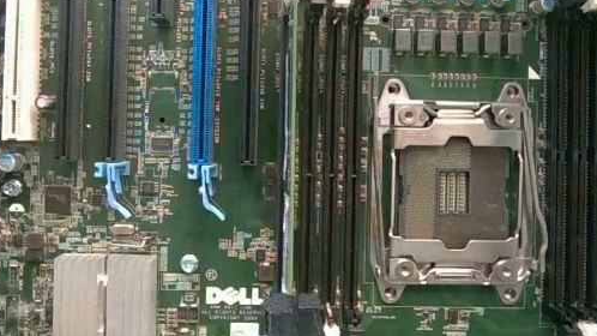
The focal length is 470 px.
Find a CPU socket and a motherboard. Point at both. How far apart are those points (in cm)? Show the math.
CPU socket: at (452, 190), depth ≈ 21.8 cm
Motherboard: at (308, 82), depth ≈ 21.8 cm
Gap across the image ≈ 8.3 cm
Depth gap = 21.8 − 21.8 = 0.0 cm
Straight-line distance = √(gap across the image² + depth gap²) = √(8.3² + 0.0²) = 8.3 cm
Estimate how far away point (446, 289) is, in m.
0.219
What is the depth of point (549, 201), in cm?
21.7
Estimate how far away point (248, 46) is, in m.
0.215
